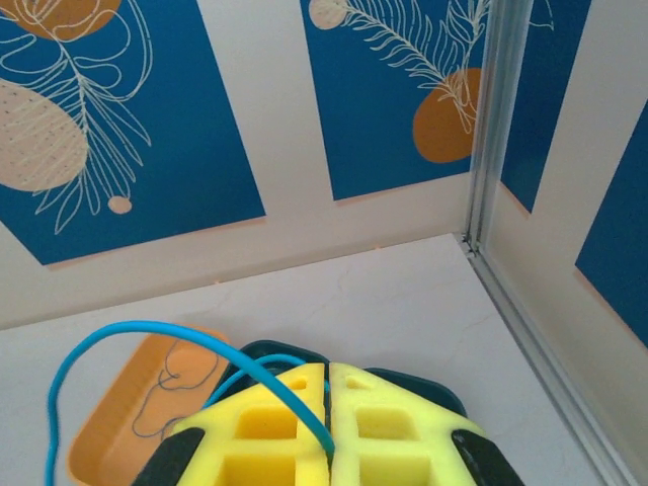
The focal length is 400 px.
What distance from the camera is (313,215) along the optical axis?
728 mm

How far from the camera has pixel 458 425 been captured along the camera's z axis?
6.5cm

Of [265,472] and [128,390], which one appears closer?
[265,472]

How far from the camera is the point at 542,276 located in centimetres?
61.7

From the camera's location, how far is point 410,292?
70.2 cm

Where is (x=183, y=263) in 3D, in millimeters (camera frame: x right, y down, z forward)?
(-264, 40, 758)

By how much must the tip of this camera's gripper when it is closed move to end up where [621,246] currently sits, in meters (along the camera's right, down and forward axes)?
(0.335, -0.030, 0.349)

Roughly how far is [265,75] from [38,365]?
64.6 cm

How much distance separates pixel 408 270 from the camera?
0.737 metres

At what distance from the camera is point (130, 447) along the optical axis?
0.573 metres

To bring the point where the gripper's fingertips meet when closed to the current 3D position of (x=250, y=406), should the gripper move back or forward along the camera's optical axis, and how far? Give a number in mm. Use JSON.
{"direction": "back", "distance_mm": 22}

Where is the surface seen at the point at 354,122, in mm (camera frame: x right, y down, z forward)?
(51, -188, 617)

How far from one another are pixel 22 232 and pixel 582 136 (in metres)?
0.837

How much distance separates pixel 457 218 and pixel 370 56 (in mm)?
371

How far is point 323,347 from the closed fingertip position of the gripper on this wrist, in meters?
0.571

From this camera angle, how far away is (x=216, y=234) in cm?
72.4

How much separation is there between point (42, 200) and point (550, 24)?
0.763 meters

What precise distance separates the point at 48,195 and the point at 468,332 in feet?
2.289

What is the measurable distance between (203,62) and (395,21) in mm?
262

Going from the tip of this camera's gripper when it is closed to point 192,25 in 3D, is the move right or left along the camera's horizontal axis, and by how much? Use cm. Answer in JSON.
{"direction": "left", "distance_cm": 16.4}

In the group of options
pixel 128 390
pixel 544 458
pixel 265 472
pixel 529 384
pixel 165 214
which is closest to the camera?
pixel 265 472

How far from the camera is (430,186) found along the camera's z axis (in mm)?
725

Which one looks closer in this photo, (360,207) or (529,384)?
(529,384)

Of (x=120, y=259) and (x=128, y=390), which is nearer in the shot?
(x=128, y=390)

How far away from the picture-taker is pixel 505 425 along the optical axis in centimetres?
52.1

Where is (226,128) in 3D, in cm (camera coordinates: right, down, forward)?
(-14.3, -17.1, 59.2)

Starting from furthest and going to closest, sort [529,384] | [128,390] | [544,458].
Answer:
[128,390]
[529,384]
[544,458]
